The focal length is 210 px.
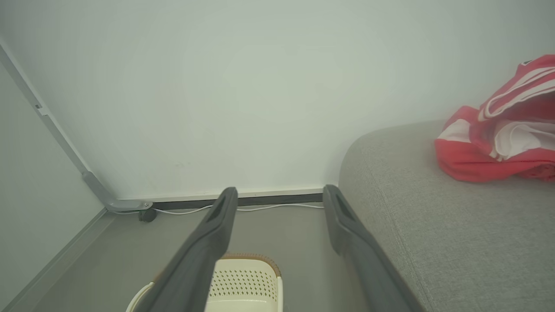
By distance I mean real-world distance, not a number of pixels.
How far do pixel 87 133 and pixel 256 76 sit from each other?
0.668 m

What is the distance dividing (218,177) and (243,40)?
475mm

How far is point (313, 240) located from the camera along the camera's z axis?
691mm

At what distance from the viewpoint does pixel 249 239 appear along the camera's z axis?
73.4cm

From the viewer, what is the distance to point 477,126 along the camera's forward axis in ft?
0.744

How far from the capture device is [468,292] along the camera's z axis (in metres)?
0.181

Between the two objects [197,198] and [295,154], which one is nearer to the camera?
[295,154]

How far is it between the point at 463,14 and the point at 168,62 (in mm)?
745

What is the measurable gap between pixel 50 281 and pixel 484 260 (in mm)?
1129

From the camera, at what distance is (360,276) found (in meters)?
0.065

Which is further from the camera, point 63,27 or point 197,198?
point 197,198

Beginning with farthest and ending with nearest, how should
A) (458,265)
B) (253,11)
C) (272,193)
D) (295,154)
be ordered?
(272,193)
(295,154)
(253,11)
(458,265)

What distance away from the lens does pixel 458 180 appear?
27.7 centimetres

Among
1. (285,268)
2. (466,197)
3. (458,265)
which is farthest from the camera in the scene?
(285,268)

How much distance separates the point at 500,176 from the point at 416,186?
90 mm

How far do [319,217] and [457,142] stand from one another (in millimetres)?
537

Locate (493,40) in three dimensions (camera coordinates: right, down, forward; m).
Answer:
(0.519, -0.316, 0.475)

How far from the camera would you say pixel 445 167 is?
0.960ft

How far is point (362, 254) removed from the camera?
70 millimetres

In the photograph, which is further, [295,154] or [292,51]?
[295,154]

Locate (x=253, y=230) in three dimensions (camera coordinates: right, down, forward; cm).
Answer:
(-8.6, 21.0, 76.5)

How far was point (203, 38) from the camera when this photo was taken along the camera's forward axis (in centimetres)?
54.5

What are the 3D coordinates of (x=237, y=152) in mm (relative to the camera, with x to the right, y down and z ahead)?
(-138, -71, 745)
